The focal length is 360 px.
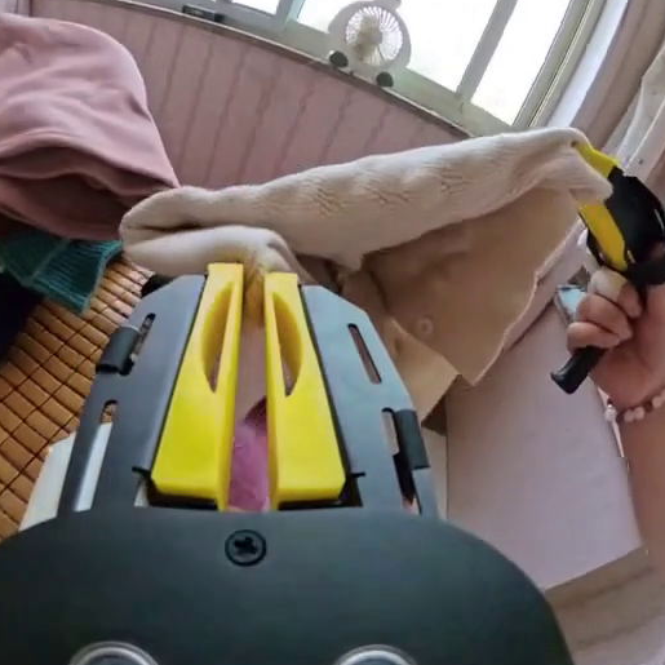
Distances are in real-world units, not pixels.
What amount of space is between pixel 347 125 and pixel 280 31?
22.86 inches

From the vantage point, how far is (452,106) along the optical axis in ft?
4.73

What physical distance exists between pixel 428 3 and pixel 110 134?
162.8 centimetres

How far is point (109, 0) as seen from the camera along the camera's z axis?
3.405ft

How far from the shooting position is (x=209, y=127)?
1.47m

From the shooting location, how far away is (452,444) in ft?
5.63

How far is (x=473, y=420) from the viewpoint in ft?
5.44

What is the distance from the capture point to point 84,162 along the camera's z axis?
1.032 ft

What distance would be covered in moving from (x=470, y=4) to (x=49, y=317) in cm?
194.3

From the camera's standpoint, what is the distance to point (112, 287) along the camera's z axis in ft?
2.09

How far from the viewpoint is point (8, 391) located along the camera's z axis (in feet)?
1.35

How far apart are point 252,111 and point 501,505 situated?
190.2cm

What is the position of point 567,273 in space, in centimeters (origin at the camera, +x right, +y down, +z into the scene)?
(95.5, -19.2, 131.7)

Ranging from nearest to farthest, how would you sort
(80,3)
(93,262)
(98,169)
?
1. (98,169)
2. (93,262)
3. (80,3)

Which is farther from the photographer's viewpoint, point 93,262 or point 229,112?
point 229,112

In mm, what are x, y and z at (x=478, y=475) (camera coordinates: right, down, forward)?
(612, 601, 1437)

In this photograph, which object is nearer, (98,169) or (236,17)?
(98,169)

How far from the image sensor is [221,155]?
155.5 centimetres

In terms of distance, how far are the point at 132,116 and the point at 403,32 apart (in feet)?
4.25

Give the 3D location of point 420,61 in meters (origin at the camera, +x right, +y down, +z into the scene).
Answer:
(0.462, -1.198, 1.352)

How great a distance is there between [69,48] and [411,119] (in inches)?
51.41

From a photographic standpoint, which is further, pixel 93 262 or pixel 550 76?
pixel 550 76

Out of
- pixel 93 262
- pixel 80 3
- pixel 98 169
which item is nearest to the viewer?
pixel 98 169
